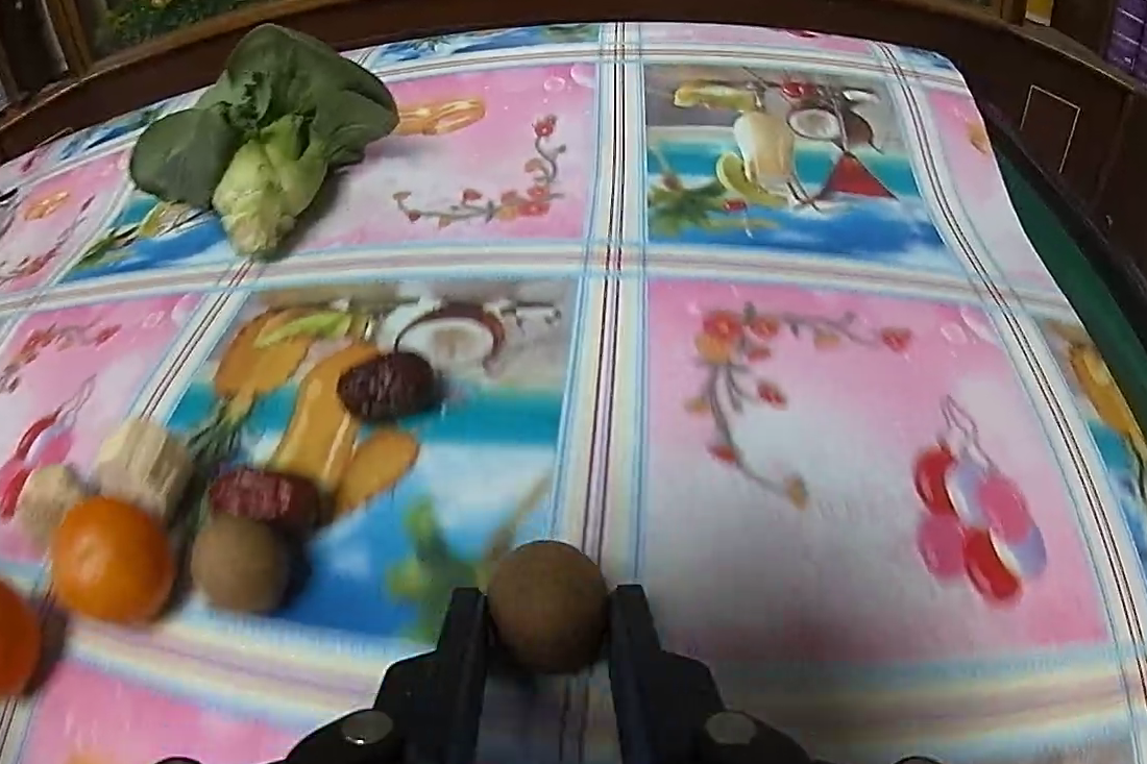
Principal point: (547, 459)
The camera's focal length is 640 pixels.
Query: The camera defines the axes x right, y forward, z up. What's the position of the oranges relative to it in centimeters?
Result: (-8.9, 11.1, -2.3)
